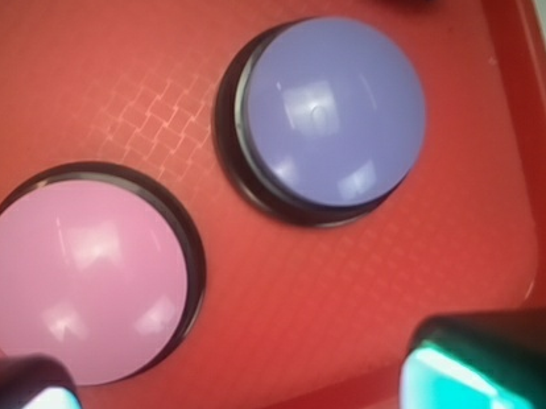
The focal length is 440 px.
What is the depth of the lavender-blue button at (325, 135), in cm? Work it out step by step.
True span ~ 7.1 cm
Edge pixels: (304, 200), (363, 24)
Span in pixels = sqrt((363 - 304)**2 + (200 - 24)**2) = 186 px
Depth = focal length * true span / span in pixels = 440 * 7.1 / 186 = 16.8 cm
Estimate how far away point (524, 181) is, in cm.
21.6
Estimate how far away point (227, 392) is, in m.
0.187
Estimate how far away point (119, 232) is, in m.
0.147
